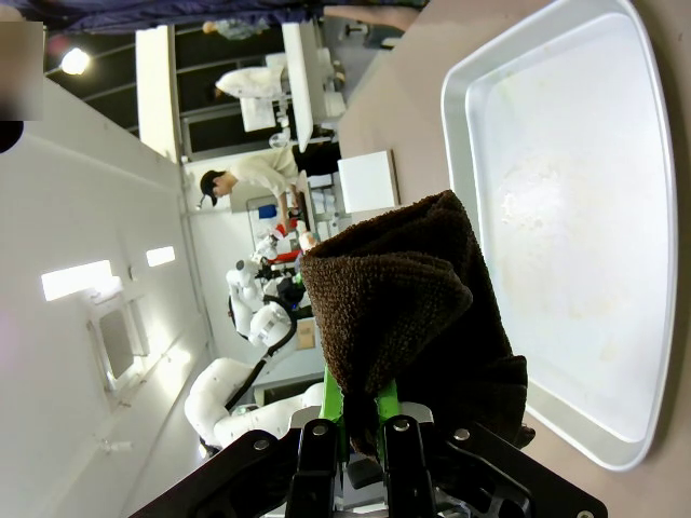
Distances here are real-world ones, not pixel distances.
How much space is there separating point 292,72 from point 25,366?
2277 mm

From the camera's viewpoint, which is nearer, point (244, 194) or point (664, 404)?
point (664, 404)

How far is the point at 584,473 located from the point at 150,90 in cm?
708.3

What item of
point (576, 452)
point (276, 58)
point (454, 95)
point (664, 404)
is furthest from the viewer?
point (276, 58)

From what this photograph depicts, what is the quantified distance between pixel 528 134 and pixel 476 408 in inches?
11.33

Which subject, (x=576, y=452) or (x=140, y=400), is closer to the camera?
(x=576, y=452)

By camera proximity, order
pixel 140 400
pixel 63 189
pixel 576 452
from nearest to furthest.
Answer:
pixel 576 452 → pixel 63 189 → pixel 140 400

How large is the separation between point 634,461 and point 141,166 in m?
5.234

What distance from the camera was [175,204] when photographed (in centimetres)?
567.8

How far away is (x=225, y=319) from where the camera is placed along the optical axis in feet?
20.118

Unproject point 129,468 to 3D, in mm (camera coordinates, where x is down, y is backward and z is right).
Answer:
(1567, -2456, -1685)

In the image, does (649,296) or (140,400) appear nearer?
(649,296)

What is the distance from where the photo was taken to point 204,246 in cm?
613.4

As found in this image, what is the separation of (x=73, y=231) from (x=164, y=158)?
3262mm

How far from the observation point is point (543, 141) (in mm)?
310

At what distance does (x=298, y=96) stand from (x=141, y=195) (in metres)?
3.193

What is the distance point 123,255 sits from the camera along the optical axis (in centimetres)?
348.9

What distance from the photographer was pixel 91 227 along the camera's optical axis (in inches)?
113.82

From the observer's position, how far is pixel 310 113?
5.912 ft

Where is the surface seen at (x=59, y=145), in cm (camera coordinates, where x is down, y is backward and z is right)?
(-96.2, -241.5, -224.8)

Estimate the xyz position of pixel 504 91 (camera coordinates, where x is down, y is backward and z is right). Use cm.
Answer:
(-17.7, -34.6, 15.9)

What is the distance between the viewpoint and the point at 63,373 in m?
2.045

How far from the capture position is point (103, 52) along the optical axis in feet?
16.082
